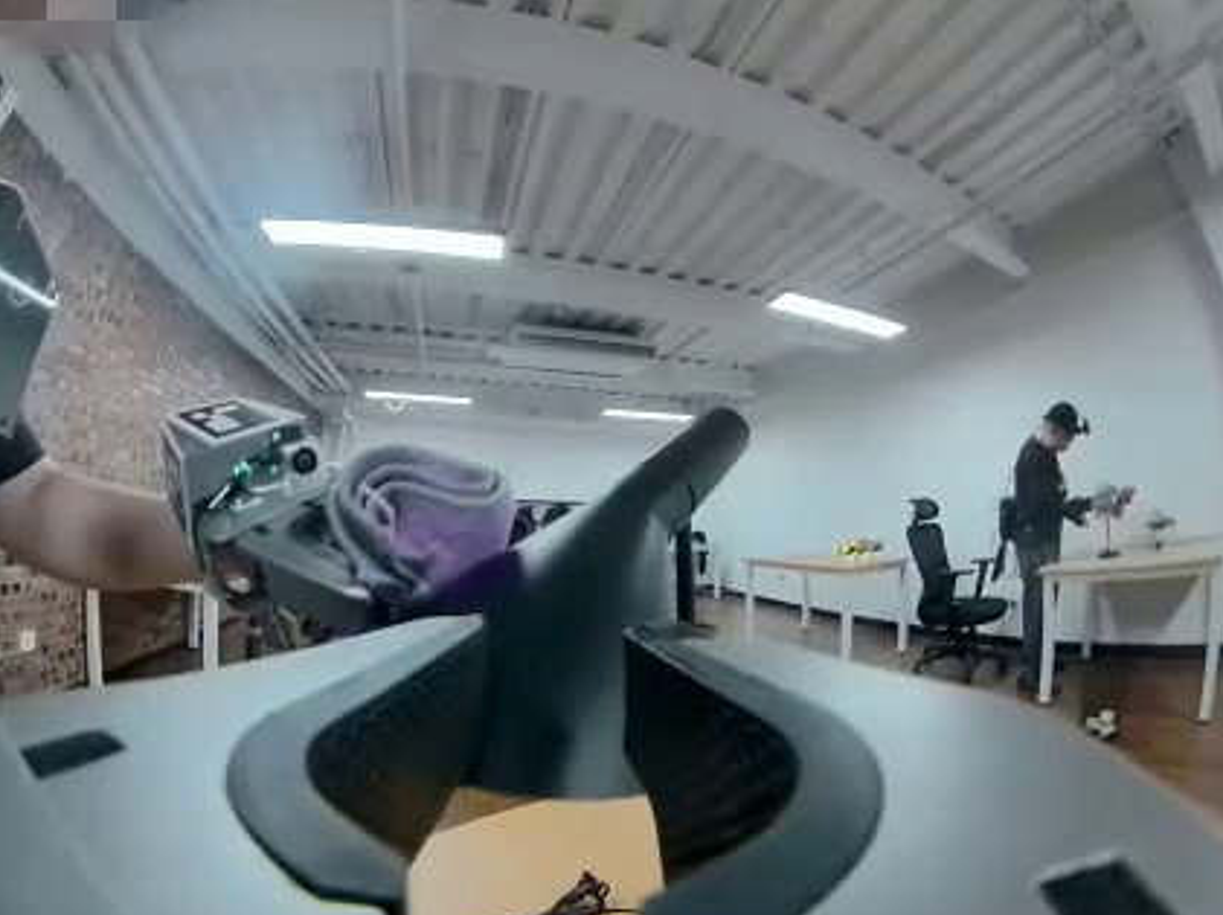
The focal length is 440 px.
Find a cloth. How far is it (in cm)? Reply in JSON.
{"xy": [419, 515], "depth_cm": 16.3}
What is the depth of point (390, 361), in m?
4.34
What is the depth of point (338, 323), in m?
4.05
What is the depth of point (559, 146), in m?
2.08
